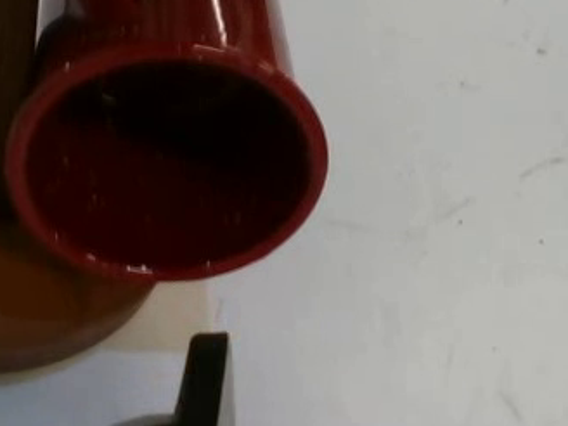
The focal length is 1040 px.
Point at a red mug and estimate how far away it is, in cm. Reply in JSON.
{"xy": [167, 146], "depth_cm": 39.7}
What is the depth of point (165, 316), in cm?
39.2
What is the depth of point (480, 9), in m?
0.577
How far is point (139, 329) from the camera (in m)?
0.386
